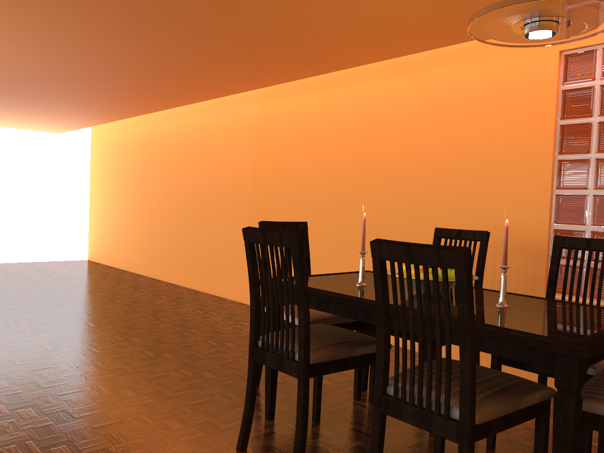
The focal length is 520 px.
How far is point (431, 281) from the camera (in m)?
1.898
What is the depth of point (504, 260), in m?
1.702
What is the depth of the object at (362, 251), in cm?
206.7
